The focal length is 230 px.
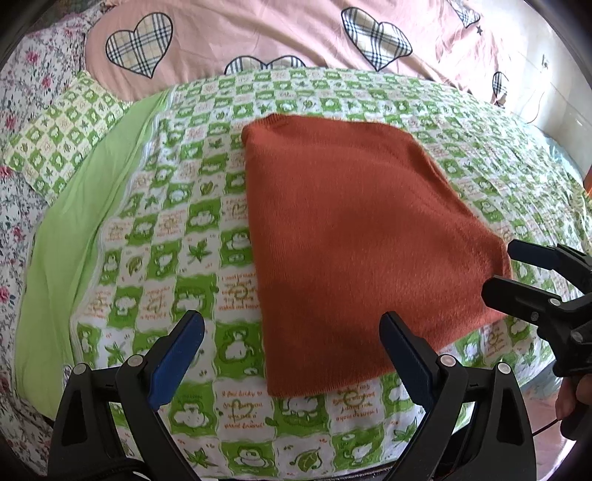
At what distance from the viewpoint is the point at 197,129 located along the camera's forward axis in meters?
0.334

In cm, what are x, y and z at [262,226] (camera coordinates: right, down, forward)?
(-2.3, -1.8, 18.2)

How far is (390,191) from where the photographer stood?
20.3 centimetres

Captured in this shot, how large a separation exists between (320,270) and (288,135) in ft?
0.649

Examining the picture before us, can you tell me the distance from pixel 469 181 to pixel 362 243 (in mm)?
256

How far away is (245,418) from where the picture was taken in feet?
0.417

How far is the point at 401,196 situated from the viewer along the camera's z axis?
0.200m

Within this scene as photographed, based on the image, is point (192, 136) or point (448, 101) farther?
point (448, 101)

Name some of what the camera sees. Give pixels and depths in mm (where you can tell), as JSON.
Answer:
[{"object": "plain green strip", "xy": [74, 229]}, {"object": "green-and-white checked bed cover", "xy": [192, 229], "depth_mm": 227}, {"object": "rust-orange knitted garment", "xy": [355, 236], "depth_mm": 173}]

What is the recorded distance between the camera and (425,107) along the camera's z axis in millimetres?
363

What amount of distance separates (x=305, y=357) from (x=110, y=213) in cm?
31.3

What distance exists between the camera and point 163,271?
0.198 m

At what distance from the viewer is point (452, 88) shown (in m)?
0.438

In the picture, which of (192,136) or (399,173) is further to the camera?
(192,136)

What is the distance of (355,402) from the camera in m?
0.132

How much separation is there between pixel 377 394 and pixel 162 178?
1.151 feet

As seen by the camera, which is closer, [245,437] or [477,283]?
[245,437]

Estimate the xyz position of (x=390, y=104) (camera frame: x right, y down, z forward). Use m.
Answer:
(0.206, -0.302, 0.375)
